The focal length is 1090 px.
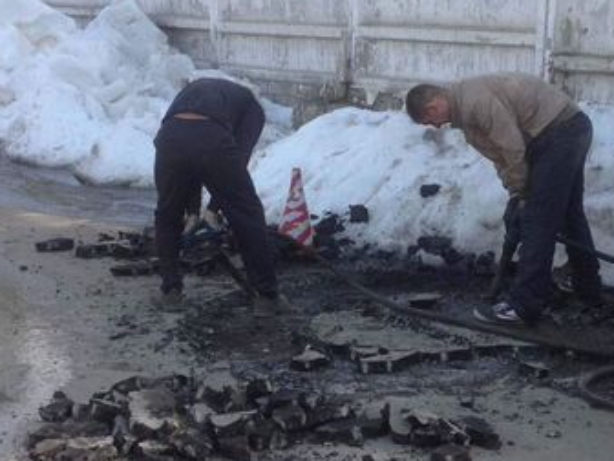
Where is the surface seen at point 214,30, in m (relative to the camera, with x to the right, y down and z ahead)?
(-1.27, -2.78, 15.33)

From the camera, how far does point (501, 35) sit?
10399mm

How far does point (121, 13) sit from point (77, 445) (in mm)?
12144

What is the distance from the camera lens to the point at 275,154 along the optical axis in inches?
440

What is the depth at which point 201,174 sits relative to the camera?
7.26 meters

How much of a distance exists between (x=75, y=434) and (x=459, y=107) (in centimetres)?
317

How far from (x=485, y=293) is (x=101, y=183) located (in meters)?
6.16

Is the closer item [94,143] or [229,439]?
[229,439]

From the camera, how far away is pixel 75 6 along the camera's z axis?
19.0 metres

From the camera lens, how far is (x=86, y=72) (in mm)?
14864

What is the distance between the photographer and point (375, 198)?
953 centimetres

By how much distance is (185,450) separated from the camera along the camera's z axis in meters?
4.81

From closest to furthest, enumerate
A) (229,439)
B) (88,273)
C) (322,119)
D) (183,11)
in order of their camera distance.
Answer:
(229,439), (88,273), (322,119), (183,11)

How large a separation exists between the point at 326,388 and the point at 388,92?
6.60 meters

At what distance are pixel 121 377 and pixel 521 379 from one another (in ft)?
7.26

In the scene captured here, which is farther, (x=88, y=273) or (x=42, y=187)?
(x=42, y=187)

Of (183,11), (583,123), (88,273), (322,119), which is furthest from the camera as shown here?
(183,11)

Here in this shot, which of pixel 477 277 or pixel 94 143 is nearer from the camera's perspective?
pixel 477 277

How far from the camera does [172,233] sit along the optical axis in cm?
747

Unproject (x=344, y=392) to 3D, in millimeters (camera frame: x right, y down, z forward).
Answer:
(200, 859, 5793)

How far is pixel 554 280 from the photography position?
772 centimetres

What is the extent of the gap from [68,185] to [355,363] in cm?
715

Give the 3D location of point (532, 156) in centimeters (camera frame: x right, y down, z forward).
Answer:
(146, -48, 699)
